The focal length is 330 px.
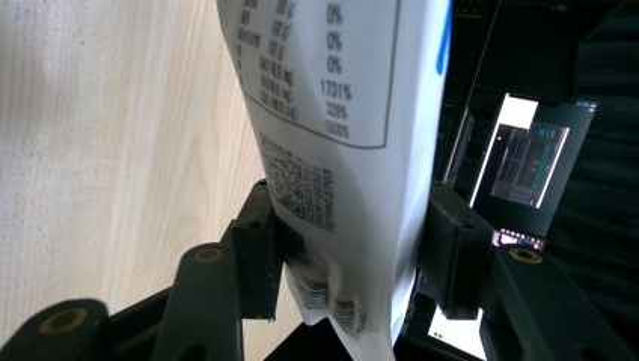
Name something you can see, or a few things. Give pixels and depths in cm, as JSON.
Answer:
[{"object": "printed pouch", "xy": [339, 113], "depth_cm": 5.7}]

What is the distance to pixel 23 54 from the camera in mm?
131

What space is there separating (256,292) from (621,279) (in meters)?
1.76

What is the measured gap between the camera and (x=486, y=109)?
118.2cm

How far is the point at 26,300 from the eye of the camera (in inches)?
6.21

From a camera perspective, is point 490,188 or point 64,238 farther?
point 490,188

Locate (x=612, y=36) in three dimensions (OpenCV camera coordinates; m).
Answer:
(1.060, -0.519, 1.176)

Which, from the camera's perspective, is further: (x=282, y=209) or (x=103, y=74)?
(x=103, y=74)

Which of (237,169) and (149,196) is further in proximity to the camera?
(237,169)

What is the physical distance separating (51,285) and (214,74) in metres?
0.15

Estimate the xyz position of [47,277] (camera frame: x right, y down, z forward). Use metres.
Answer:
(-0.136, 0.049, 0.163)

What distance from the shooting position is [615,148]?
1.23 meters

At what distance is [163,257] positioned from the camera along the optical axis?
23.1cm

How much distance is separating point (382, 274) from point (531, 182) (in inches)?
52.31

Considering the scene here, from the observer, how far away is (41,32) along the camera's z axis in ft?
0.44

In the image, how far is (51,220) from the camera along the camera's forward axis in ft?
0.52

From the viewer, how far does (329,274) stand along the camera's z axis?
0.280ft

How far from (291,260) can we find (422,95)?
5.9 centimetres
